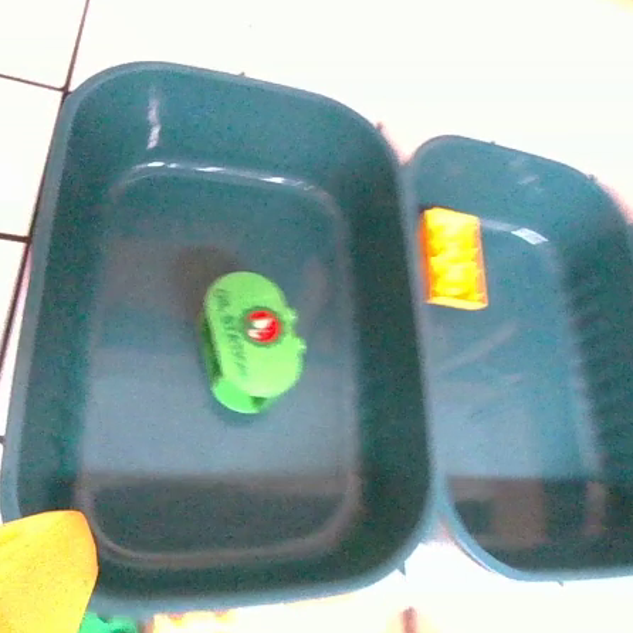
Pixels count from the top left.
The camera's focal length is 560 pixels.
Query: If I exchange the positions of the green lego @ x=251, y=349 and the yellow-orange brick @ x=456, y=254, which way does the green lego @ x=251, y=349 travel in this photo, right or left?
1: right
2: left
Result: 1: right
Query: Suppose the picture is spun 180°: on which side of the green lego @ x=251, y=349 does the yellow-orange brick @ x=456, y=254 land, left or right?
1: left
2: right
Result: 1: left
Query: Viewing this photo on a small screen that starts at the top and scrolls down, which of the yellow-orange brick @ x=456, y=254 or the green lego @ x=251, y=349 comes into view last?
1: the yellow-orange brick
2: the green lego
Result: 2: the green lego
